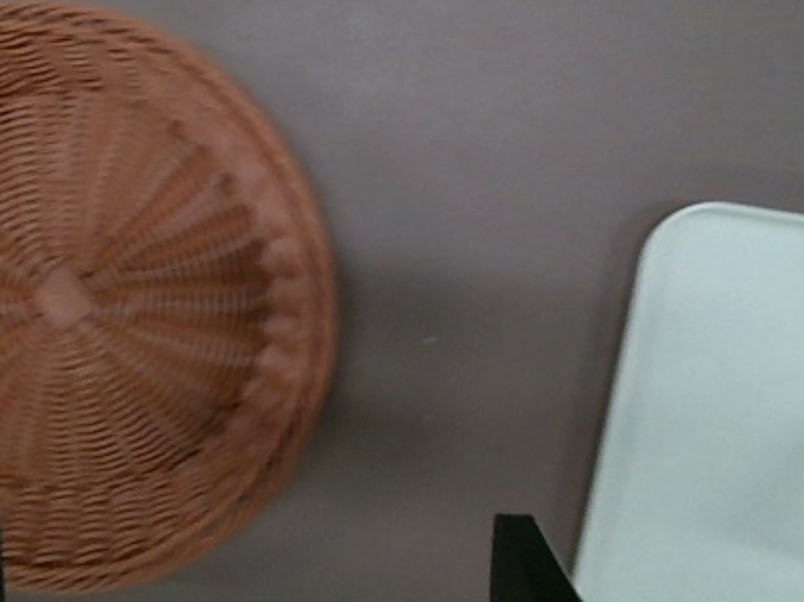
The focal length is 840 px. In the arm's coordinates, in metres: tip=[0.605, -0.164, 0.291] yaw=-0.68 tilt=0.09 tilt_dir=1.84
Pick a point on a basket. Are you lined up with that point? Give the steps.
Basket: pixel (41, 291)
Spot straight below the gripper: (324, 313)
Offset right in the picture ≈ -0.154 m
Offset up in the picture ≈ 0.004 m
Picture right, in the arm's axes = (cos(yaw), sin(yaw)) = (cos(-0.68), sin(-0.68)) = (0.778, -0.629)
Picture up, in the arm's axes = (-sin(yaw), cos(yaw)) = (0.629, 0.778)
Move = offset right × picture right + offset up × picture up = -0.154 × (0.778, -0.629) + 0.004 × (0.629, 0.778) = (-0.117, 0.100) m
Target = tip + move = (0.605, -0.164) + (-0.117, 0.100) = (0.488, -0.064) m
Length of the move = √((-0.117)² + 0.100²) = 0.154 m
Lined up (within 0.02 m)? 0.154 ≥ 0.02, so no
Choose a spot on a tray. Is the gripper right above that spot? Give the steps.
Tray: pixel (759, 441)
Spot straight below the gripper: (324, 313)
Offset right in the picture ≈ 0.228 m
Offset up in the picture ≈ -0.079 m
Picture right, in the arm's axes = (cos(yaw), sin(yaw)) = (cos(-0.68), sin(-0.68)) = (0.778, -0.629)
Picture up, in the arm's axes = (-sin(yaw), cos(yaw)) = (0.629, 0.778)
Move = offset right × picture right + offset up × picture up = 0.228 × (0.778, -0.629) + (-0.079) × (0.629, 0.778) = (0.128, -0.205) m
Target = tip + move = (0.605, -0.164) + (0.128, -0.205) = (0.733, -0.369) m
Length of the move = √(0.128² + (-0.205)²) = 0.242 m
Lined up (within 0.02 m)? 0.242 ≥ 0.02, so no
